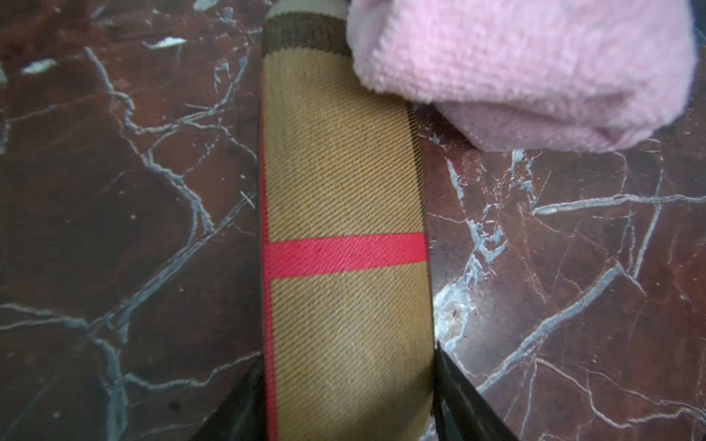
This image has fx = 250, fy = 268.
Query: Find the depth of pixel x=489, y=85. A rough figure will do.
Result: 6 centimetres
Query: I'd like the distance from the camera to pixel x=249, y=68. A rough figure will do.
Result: 12 centimetres
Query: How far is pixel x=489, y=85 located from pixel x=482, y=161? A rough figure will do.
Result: 8 centimetres
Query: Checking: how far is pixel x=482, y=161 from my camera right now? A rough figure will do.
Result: 14 centimetres
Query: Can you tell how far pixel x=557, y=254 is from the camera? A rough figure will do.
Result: 13 centimetres
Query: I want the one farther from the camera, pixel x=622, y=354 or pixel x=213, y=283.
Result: pixel x=622, y=354
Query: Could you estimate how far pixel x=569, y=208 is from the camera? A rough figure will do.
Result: 14 centimetres
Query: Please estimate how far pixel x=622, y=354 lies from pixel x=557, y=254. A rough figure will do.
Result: 6 centimetres
